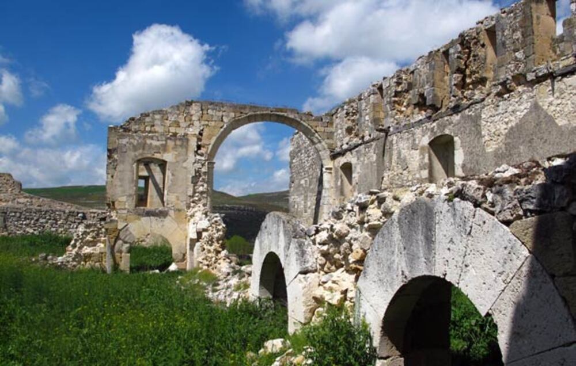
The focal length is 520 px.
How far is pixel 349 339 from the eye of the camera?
383cm

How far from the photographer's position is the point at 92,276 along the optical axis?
11.4 metres

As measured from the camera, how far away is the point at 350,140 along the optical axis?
650 inches

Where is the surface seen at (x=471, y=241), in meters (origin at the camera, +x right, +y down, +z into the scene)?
(1.01, 0.32, 2.89)

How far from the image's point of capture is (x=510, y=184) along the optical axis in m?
2.73

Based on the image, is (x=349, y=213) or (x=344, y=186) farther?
(x=344, y=186)

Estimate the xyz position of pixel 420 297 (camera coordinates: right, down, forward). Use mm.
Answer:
(960, 830, 3803)

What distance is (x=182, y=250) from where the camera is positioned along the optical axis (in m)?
15.4

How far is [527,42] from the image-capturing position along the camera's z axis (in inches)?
363

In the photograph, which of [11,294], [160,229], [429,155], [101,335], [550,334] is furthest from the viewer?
[160,229]

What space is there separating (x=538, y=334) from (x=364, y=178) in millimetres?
12761

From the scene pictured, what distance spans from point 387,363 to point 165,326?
10.8 feet

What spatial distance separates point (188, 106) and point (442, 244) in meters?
14.0

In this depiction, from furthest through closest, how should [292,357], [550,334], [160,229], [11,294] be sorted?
[160,229] → [11,294] → [292,357] → [550,334]

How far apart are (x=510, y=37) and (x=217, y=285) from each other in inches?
291

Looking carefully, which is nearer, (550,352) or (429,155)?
(550,352)

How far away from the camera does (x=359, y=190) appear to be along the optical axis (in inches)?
600

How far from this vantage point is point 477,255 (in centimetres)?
284

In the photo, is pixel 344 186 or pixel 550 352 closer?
pixel 550 352

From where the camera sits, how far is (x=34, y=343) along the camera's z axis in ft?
19.6

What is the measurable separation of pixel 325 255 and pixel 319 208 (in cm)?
1382

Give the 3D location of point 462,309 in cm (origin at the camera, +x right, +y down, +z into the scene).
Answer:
(210, 152, 629)

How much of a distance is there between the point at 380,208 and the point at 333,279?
909mm
